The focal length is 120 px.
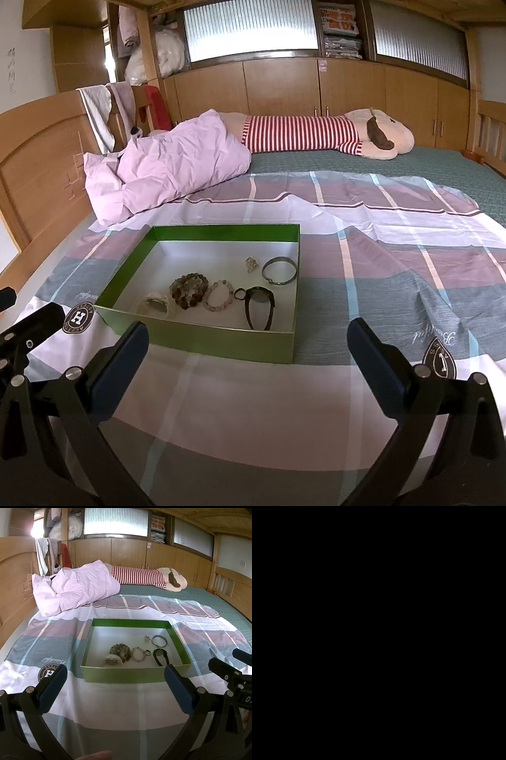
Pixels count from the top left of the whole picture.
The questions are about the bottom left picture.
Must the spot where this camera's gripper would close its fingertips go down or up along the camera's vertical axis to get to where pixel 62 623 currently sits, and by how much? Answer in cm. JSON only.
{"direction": "up", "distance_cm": 8.1}

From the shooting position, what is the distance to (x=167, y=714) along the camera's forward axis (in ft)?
0.747

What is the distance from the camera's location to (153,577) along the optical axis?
1022mm

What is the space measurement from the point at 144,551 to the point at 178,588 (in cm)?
55.0

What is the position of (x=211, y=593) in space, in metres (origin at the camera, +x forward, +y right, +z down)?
(1.275, 1.213, -0.541)

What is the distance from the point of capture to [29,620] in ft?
1.504

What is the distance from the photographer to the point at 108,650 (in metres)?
0.381

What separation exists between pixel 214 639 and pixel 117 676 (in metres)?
0.511

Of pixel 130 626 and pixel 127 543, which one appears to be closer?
pixel 130 626

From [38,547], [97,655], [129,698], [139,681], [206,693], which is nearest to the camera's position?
[206,693]

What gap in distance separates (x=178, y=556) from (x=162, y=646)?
1.308 metres

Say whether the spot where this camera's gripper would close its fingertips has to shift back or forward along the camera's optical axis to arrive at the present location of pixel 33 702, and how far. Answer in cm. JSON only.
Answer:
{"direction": "back", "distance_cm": 8.3}

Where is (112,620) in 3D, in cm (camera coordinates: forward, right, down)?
(40.7, -4.7, -4.6)

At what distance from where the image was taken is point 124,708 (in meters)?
0.239

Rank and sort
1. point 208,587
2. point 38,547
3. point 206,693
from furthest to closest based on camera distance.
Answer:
point 208,587 → point 38,547 → point 206,693

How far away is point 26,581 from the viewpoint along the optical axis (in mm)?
409

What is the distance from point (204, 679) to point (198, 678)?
2.5cm

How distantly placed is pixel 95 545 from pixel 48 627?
1020mm

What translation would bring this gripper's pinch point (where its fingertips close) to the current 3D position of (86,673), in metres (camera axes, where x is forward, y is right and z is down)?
(0.125, -0.079, 0.061)

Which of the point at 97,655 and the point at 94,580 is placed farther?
the point at 94,580

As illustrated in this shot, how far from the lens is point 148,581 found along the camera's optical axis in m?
1.029

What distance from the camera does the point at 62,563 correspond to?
86.3cm

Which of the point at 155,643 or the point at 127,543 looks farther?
the point at 127,543

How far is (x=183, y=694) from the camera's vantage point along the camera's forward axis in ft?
0.243

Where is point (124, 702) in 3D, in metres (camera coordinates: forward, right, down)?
(0.251, 0.000, 0.164)

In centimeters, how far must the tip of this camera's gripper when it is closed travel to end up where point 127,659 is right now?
23.3

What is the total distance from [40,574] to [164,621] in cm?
74.9
